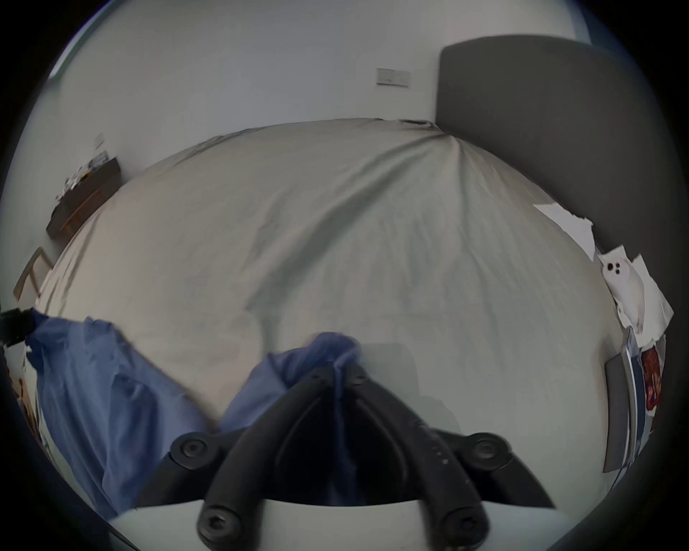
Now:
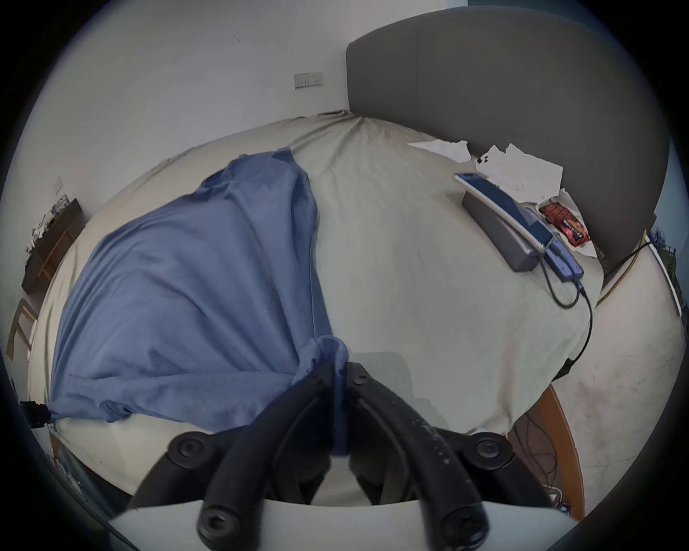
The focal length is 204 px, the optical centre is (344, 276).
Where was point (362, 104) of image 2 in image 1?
[454, 119]
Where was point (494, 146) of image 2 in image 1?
[622, 248]
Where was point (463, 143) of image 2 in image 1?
[587, 224]
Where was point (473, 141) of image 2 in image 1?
[601, 227]
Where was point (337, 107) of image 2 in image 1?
[421, 115]
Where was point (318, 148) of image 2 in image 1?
[426, 181]
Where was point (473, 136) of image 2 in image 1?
[601, 220]
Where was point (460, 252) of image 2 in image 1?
out of view
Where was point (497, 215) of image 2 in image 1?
out of view
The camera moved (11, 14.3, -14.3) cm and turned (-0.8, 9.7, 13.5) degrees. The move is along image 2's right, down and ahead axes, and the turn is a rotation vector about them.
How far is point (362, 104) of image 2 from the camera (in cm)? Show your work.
Same point in image 1: (454, 119)
Lens distortion: too large to triangulate
Depth ≈ 86.3 cm
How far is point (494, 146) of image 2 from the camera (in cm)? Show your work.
Same point in image 1: (622, 248)
Lens distortion: too large to triangulate
Depth ≈ 34.6 cm
